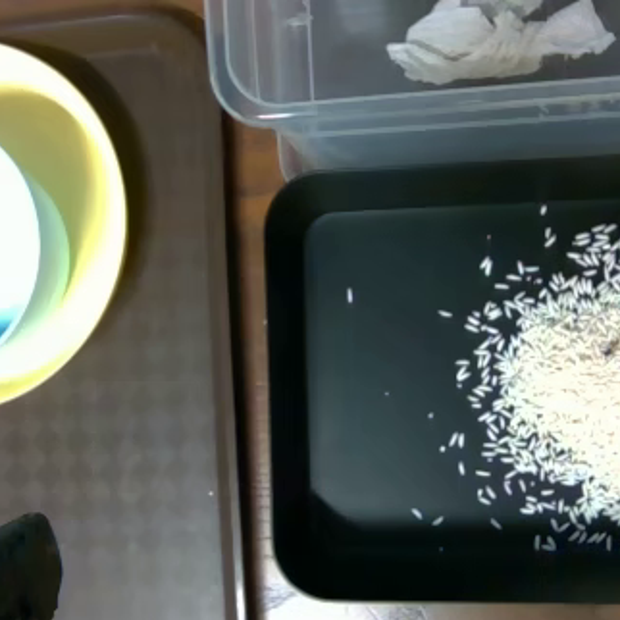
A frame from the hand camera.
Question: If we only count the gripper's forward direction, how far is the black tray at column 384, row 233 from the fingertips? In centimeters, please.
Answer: That'd be 23.2 cm.

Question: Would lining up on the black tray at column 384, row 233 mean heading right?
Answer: yes

